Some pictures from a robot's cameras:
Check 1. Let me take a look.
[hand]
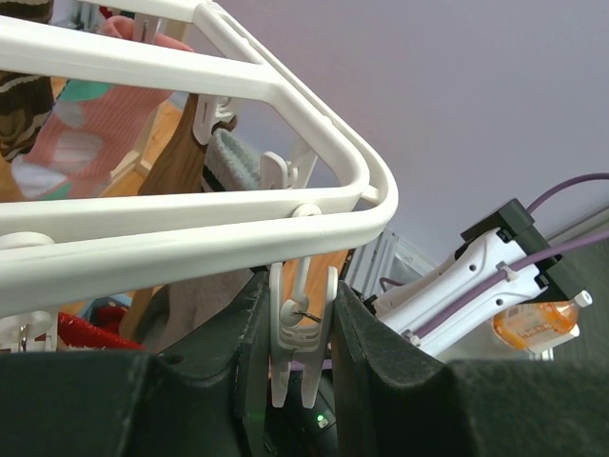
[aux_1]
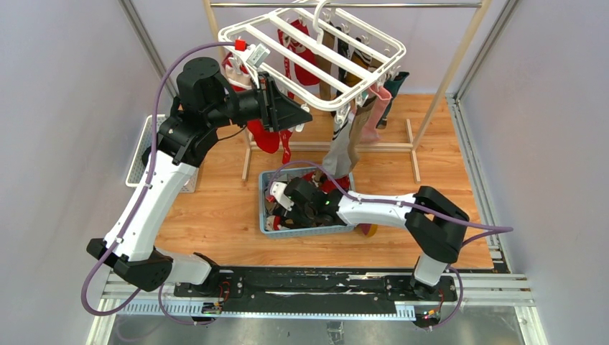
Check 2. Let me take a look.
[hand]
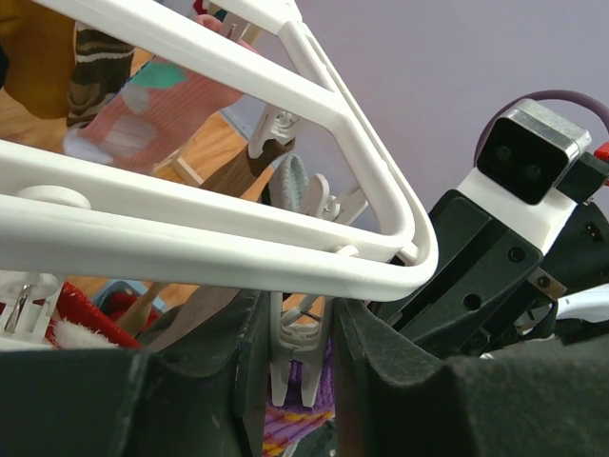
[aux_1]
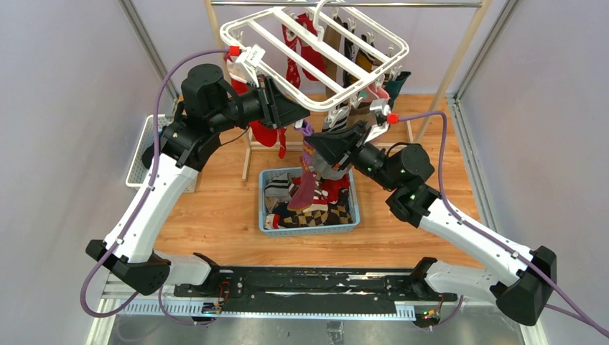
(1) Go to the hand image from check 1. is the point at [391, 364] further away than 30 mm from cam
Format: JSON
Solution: {"answer": true}
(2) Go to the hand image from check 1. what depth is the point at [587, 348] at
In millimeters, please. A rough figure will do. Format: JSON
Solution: {"answer_mm": 2844}
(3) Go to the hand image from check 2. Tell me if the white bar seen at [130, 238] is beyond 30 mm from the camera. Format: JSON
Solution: {"answer": true}
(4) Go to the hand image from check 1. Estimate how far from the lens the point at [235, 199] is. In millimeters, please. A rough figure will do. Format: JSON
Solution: {"answer_mm": 107}
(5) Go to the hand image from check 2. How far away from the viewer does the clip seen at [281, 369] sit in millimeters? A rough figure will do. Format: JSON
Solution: {"answer_mm": 141}
